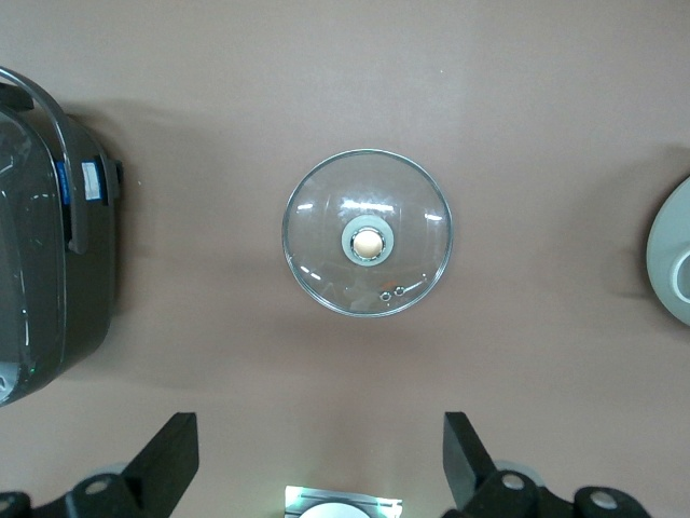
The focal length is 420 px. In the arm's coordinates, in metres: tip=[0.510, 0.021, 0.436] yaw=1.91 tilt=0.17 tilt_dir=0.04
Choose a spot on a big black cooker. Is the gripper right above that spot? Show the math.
Big black cooker: pixel (43, 271)
Going straight down, the gripper lands at: (355, 234)
Gap right in the picture ~ -0.329 m
Gap up in the picture ~ -0.010 m
Picture right, in the arm's axes = (cos(yaw), sin(yaw)) = (cos(1.91), sin(1.91)) = (-0.333, 0.943)
Picture up, in the arm's axes = (-sin(yaw), cos(yaw)) = (-0.943, -0.333)
Move = gap right * picture right + gap up * picture up = -0.329 * (-0.333, 0.943) + (-0.010) * (-0.943, -0.333) = (0.119, -0.307) m
Target = tip + move = (0.510, 0.021) + (0.119, -0.307) = (0.629, -0.286) m
Length of the move = sqrt(0.119**2 + (-0.307)**2) = 0.329 m
Lined up (within 0.02 m)? 0.329 >= 0.02, so no
